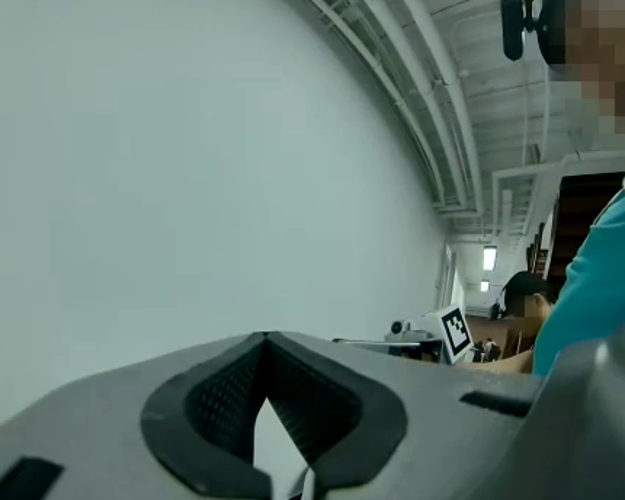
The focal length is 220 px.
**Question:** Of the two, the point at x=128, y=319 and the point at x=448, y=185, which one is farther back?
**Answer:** the point at x=448, y=185

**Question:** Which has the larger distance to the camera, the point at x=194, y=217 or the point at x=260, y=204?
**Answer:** the point at x=260, y=204

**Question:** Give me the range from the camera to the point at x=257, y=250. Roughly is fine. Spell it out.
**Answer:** sixty-three centimetres

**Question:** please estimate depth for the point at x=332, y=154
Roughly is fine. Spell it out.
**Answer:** ninety centimetres

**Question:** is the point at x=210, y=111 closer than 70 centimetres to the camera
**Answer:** yes

